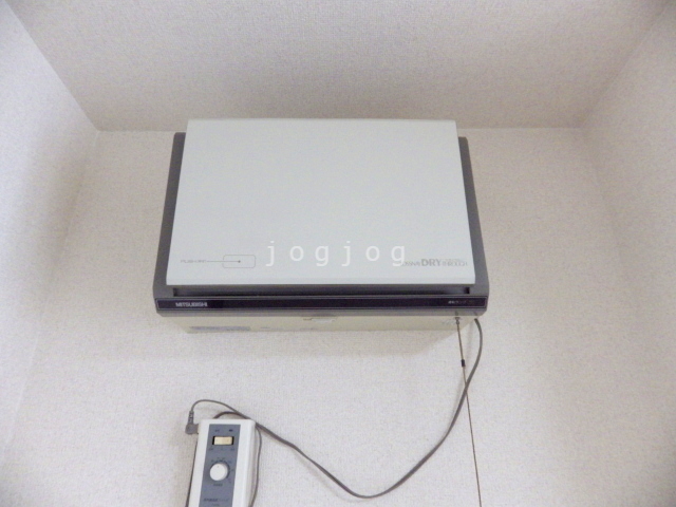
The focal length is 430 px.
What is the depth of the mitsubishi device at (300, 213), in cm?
53.5
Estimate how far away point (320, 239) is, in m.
0.472
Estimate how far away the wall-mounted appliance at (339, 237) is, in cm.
53.5
